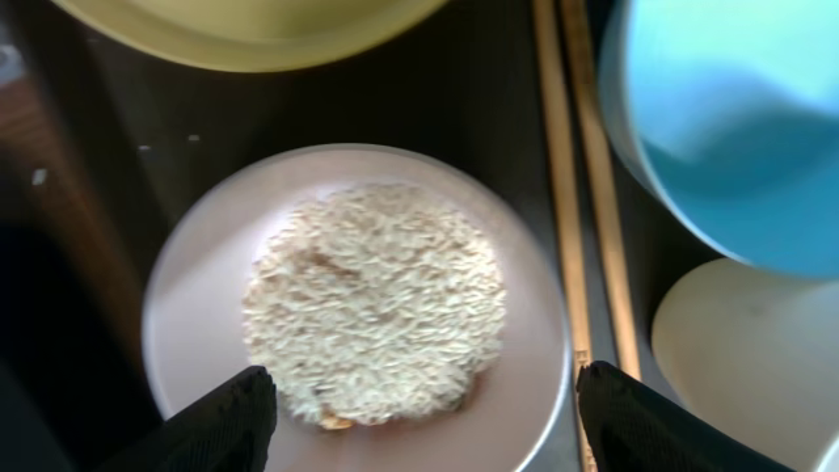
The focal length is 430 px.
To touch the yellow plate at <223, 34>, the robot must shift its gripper 66 millimetres to the left, 71 millimetres up and 85 millimetres forward.
